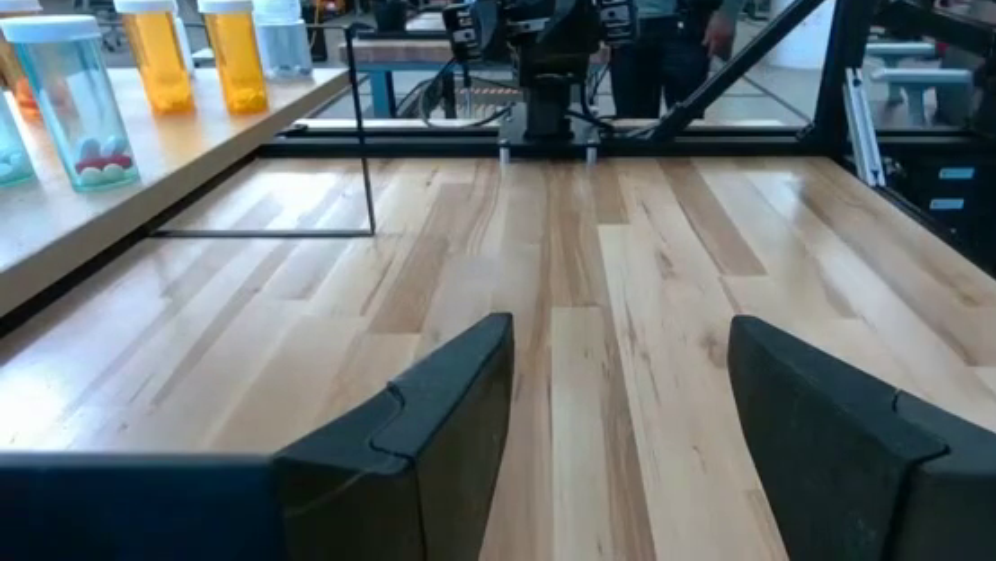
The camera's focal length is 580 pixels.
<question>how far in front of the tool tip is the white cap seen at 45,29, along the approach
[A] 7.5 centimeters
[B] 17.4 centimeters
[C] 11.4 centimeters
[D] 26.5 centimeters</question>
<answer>C</answer>
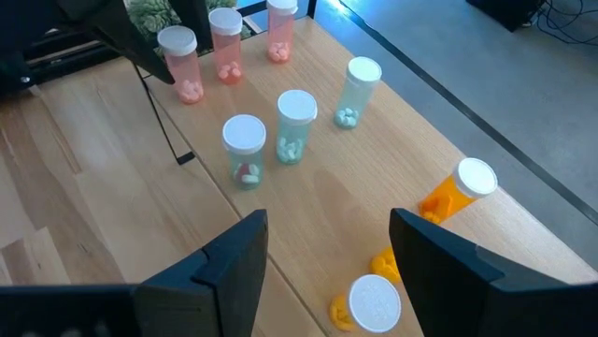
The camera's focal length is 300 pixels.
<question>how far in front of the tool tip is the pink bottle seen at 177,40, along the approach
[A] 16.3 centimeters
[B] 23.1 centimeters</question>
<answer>A</answer>
